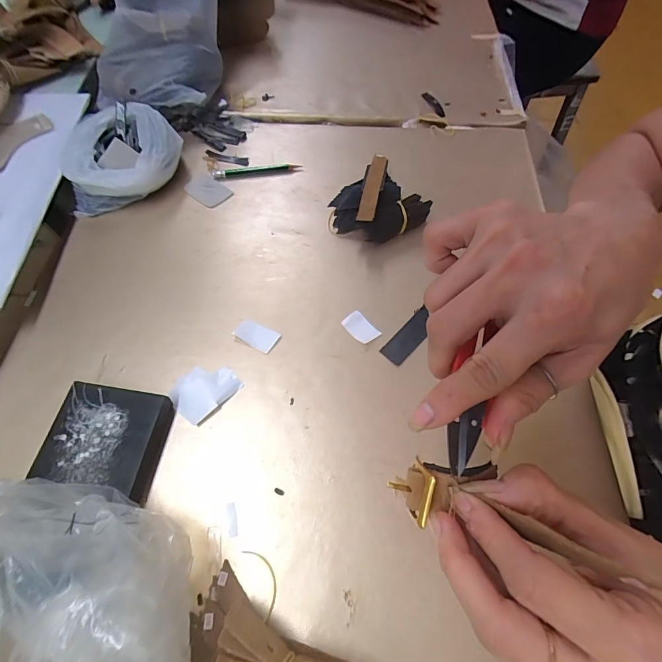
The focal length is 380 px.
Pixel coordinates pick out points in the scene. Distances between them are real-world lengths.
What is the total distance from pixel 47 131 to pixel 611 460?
2.156 ft

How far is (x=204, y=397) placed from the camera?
12.53 inches

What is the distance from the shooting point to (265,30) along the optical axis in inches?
22.24

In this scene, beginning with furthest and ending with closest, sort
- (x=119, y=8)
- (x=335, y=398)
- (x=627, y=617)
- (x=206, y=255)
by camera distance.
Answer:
(x=119, y=8) → (x=206, y=255) → (x=335, y=398) → (x=627, y=617)

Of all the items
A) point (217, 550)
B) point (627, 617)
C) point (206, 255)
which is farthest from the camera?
point (206, 255)

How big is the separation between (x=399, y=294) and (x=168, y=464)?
25.4cm

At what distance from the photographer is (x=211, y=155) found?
0.46 m

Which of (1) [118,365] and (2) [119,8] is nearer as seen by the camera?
(1) [118,365]

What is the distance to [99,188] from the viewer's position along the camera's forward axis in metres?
0.39

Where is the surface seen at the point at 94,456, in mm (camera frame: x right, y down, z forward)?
(-177, 94, 282)

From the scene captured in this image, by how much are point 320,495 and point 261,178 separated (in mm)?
349

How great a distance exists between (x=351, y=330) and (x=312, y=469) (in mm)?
127

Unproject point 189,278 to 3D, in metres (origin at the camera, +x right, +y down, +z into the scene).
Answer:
(-0.143, -0.053, 0.380)

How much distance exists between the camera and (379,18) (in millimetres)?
629

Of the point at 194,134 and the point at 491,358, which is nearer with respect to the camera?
the point at 491,358

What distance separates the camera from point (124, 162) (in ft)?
1.32

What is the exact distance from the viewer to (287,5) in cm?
65.9

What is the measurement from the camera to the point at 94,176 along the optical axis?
1.266 ft

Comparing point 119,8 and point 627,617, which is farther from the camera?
point 119,8

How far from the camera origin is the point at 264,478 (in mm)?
294

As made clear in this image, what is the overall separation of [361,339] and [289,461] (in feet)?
0.41

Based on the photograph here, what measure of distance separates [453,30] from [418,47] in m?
0.07

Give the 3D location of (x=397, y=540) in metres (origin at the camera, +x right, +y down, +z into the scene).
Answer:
(0.048, 0.153, 0.274)
